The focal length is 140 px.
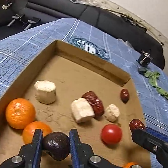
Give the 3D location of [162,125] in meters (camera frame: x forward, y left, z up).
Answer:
(0.320, -0.224, -0.105)

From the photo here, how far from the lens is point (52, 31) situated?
41.8cm

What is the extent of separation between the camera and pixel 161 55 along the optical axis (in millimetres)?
1354

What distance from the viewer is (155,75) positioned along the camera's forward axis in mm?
580

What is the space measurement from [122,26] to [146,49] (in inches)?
14.25

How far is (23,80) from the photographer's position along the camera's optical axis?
0.18 metres

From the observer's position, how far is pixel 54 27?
467 mm

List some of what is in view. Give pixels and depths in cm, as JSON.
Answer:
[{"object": "dark purple fruit", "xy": [56, 145], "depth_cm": 10.4}, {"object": "tomato", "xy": [111, 134], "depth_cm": 17.6}]

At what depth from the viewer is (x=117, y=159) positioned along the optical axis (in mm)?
175

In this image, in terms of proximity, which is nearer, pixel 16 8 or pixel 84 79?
pixel 84 79

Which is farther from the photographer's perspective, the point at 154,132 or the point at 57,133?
the point at 154,132

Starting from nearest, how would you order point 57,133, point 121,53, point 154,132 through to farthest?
point 57,133
point 154,132
point 121,53

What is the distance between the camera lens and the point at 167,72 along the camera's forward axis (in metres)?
1.61

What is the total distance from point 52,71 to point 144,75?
1.311ft

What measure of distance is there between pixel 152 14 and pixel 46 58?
1.63 meters

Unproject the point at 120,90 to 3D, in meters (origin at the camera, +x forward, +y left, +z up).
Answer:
(0.330, -0.091, -0.014)

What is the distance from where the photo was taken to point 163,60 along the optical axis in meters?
1.39

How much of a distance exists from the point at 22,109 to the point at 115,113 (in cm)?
15.3
